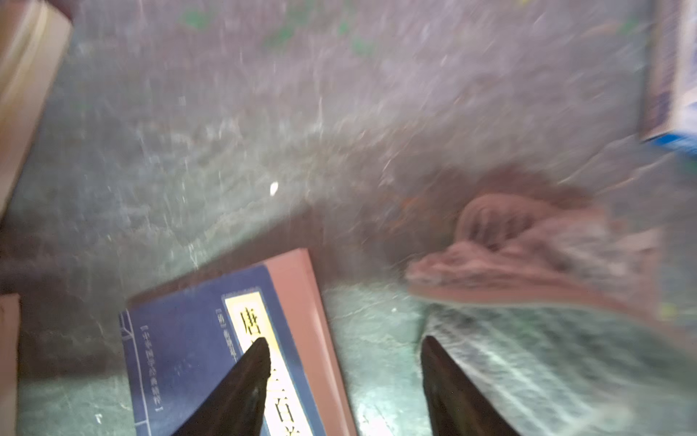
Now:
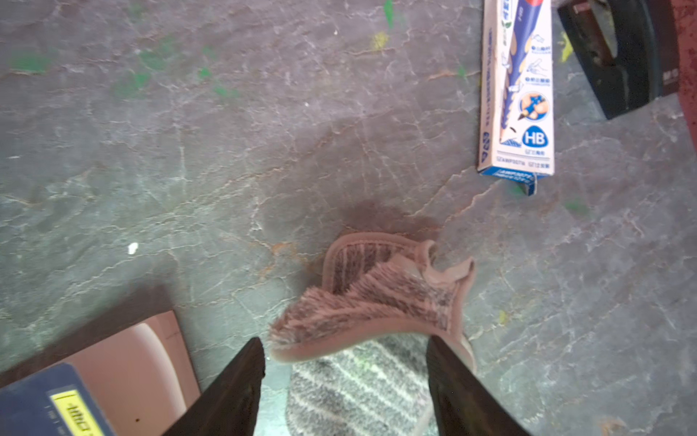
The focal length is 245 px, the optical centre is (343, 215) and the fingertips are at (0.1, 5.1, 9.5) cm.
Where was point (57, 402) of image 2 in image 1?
[230, 306]
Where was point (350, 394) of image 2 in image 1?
[498, 356]
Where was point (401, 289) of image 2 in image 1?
[582, 247]
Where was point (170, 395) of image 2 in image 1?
[312, 324]
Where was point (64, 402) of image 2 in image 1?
[238, 305]
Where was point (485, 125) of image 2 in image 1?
[664, 84]
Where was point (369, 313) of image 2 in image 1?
[539, 277]
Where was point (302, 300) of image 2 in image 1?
[449, 250]
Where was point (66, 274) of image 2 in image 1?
[218, 204]
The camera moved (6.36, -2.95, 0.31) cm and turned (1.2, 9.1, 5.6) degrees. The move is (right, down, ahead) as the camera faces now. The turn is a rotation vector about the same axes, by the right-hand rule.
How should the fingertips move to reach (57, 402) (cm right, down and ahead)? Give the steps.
Same point in image 1: (230, 306)
Lens distortion: small
Without the rotation = (230, 306) rotated by (-1.2, -9.1, -5.6) degrees = (188, 334)
Disparity in x = 188 - 57 = 131 px
Pixels from centre = 188 - 343 = -155 px
Depth = (focal length * move right - pixels from centre * move ahead) / disparity = (245 * 6.36 - (-155) * 0.31) / 131 = (1558.2 - (-48.05)) / 131 = 1606.25 / 131 = 12.3 cm
Right of the camera ≈ -14.4 cm
Down from the camera ≈ 8.8 cm
Offset = (right, down, depth) - fingertips = (-14.4, 8.8, 12.3) - (0.1, 5.1, 9.5) = (-14.5, 3.7, 2.8) cm
Would closing now pinch that exact spot? no
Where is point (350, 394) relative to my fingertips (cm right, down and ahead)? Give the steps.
Same point in image 1: (498, 356)
Lens distortion: small
Without the rotation = (498, 356) rotated by (-1.2, -9.1, -5.6) degrees = (461, 338)
Disparity in x = 461 - 350 = 111 px
Pixels from centre = 461 - 343 = 118 px
Depth = (focal length * move right - pixels from centre * move ahead) / disparity = (245 * 6.36 - 118 * 0.31) / 111 = (1558.2 - 36.58) / 111 = 1521.62 / 111 = 13.7 cm
Right of the camera ≈ 0.4 cm
Down from the camera ≈ 9.4 cm
Offset = (right, down, depth) - fingertips = (0.4, 9.4, 13.7) - (0.1, 5.1, 9.5) = (0.3, 4.3, 4.2) cm
Would closing now pinch that exact spot? no
